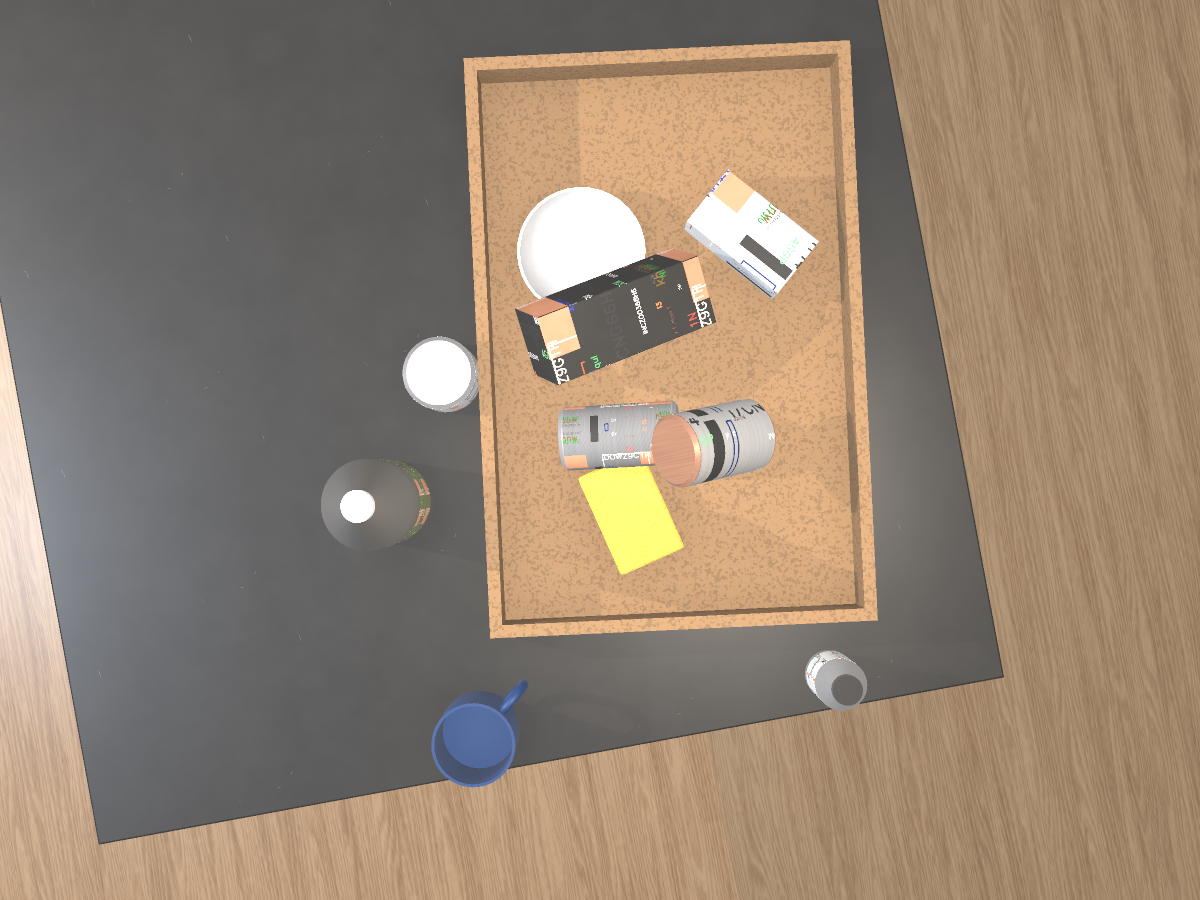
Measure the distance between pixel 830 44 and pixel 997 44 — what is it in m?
1.000

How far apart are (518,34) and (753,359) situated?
0.430 metres

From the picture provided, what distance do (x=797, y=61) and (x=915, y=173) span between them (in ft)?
3.020

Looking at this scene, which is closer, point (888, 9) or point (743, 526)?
point (743, 526)

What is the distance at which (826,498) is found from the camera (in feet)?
6.929

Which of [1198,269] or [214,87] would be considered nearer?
[214,87]

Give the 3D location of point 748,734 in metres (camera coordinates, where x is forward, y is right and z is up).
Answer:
(2.950, 0.222, -0.424)

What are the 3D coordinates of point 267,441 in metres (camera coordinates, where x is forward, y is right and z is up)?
(2.116, -0.356, 0.009)

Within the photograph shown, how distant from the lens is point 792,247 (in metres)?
2.042

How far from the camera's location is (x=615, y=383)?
6.933 feet

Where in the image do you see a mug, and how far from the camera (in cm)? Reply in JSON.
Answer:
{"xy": [477, 737], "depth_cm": 210.8}

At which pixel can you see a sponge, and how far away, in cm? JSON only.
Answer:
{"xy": [631, 515], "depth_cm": 208.0}

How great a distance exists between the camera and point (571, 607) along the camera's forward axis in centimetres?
211.1

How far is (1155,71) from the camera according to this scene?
9.710 ft

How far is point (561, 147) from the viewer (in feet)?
6.941

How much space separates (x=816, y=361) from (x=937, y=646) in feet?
1.086

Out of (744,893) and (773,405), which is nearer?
(773,405)

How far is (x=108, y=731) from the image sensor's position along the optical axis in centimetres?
211.3

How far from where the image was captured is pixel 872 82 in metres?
2.119
